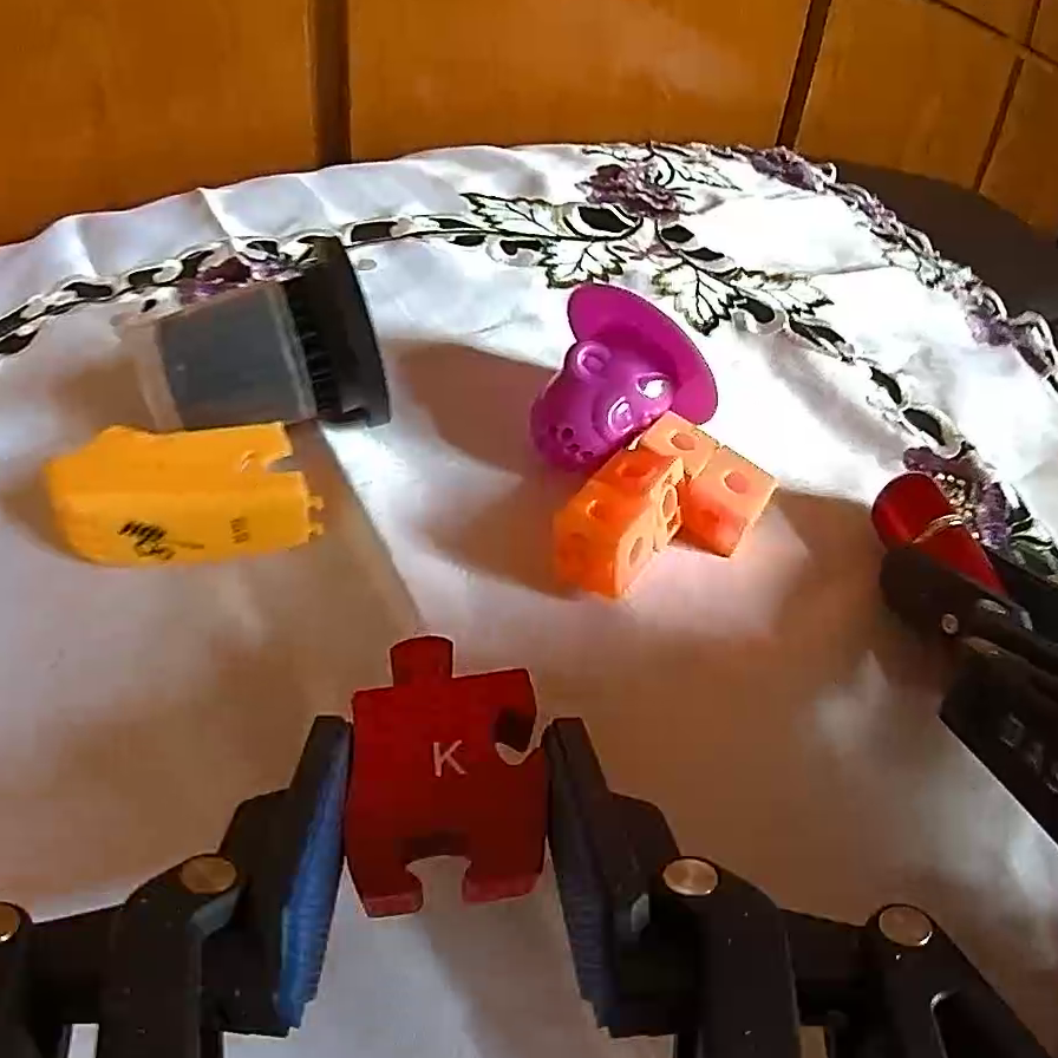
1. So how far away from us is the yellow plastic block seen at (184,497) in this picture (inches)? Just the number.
6.6
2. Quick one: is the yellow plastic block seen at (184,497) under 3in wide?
yes
